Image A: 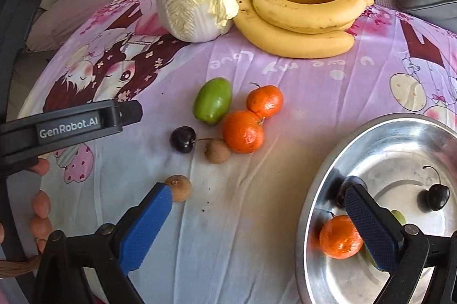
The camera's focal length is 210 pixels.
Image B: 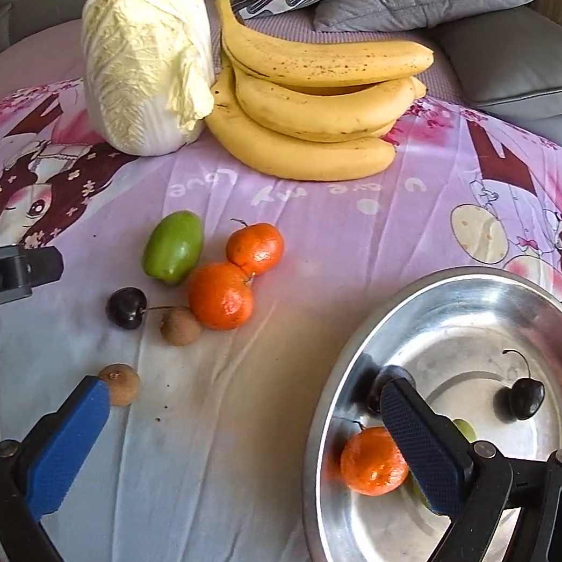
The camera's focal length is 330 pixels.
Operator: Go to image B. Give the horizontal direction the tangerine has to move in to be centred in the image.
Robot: left
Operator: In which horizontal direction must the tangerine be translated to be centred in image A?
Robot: left
